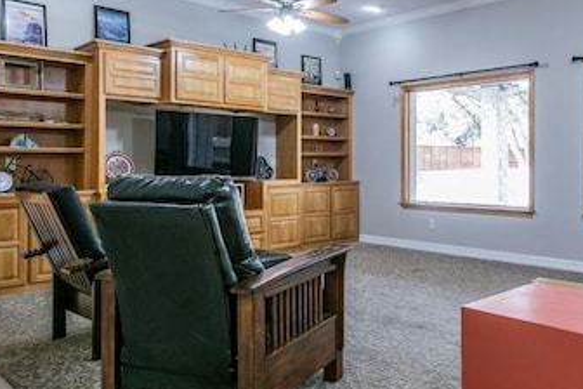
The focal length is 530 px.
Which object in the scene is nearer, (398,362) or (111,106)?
(398,362)

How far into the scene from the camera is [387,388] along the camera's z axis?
2.61 metres

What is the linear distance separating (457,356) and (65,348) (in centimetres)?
229

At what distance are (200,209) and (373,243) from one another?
17.0ft

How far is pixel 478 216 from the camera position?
5.79 metres

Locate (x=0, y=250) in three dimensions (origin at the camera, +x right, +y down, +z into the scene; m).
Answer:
(-2.26, 0.43, 4.85)

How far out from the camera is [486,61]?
560 centimetres

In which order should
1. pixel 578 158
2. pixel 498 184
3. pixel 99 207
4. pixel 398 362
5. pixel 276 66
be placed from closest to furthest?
pixel 99 207 < pixel 398 362 < pixel 578 158 < pixel 498 184 < pixel 276 66

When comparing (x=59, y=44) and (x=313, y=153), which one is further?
(x=313, y=153)

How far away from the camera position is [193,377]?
2.30 m

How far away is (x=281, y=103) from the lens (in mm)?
6475

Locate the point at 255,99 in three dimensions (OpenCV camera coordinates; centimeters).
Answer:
(-37, -109, 619)

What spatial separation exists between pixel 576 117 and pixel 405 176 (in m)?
2.34

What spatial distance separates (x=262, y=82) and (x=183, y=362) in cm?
438

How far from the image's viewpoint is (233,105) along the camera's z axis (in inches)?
237

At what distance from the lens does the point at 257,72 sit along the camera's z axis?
20.3ft

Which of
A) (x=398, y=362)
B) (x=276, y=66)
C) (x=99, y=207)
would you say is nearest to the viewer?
(x=99, y=207)

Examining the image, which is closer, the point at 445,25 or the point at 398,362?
the point at 398,362

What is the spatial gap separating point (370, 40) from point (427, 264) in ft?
10.7

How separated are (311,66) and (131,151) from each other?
2642mm

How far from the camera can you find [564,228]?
4977 millimetres

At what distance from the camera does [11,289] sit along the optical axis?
4.96 m

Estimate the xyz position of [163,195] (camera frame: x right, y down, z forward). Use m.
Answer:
(-0.49, 0.00, 2.28)
